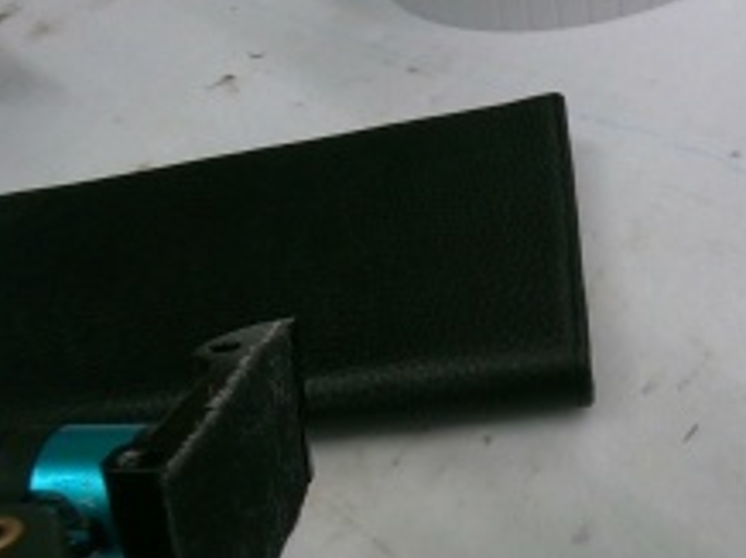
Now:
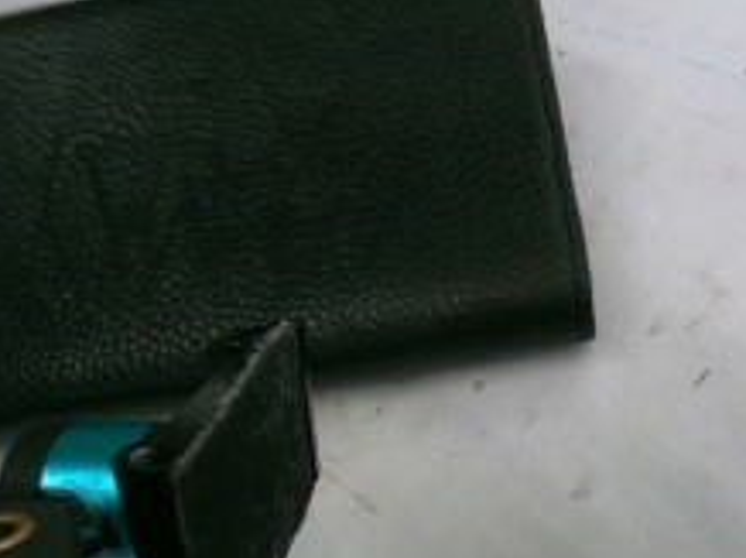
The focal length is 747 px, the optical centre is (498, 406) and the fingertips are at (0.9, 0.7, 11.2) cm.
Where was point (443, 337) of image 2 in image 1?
[455, 394]
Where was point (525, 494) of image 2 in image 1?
[529, 540]
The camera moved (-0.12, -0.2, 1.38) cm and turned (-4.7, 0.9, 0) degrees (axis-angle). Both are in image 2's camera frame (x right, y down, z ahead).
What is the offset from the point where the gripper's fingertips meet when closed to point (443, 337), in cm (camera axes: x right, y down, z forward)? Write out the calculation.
In image 1: (455, 394)
Lens distortion: small
With the camera's turn undone = (455, 394) rotated by (4.7, -0.9, 0) degrees = (443, 332)
Disparity in y = 332 − 337 = -5 px, too small to triangulate
Depth ≈ 14.4 cm
Right of the camera = (x − centre x) × depth / focal length = (443 − 498) × 14.4 / 747 = -1.1 cm
Down from the camera = (y − centre y) × depth / focal length = (337 − 406) × 14.4 / 747 = -1.3 cm
From the fingertips = (right, down, depth) − fingertips = (-1.1, -1.3, 14.4) − (0.9, 0.7, 11.2) = (-2.0, -2.0, 3.2) cm
Between the fingers? no
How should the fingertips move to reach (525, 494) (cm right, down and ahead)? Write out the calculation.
In image 1: (529, 540)
Lens distortion: small
With the camera's turn undone = (529, 540) rotated by (4.7, -0.9, 0) degrees = (517, 477)
Disparity in y = 477 − 494 = -17 px
Pixels from centre = 477 − 406 = 71 px
Depth = (focal length × move down − pixels from centre × move ahead) / disparity = (747 × (-0.2) − 71 × 1.38) / (-17) = (-149.4 − 97.98) / (-17) = -247.38 / (-17) = 14.6 cm
Right of the camera = (x − centre x) × depth / focal length = (525 − 498) × 14.6 / 747 = 0.5 cm
Down from the camera = (y − centre y) × depth / focal length = (494 − 406) × 14.6 / 747 = 1.7 cm
From the fingertips = (right, down, depth) − fingertips = (0.5, 1.7, 14.6) − (0.9, 0.7, 11.2) = (-0.4, 1.0, 3.4) cm
Between the fingers? no
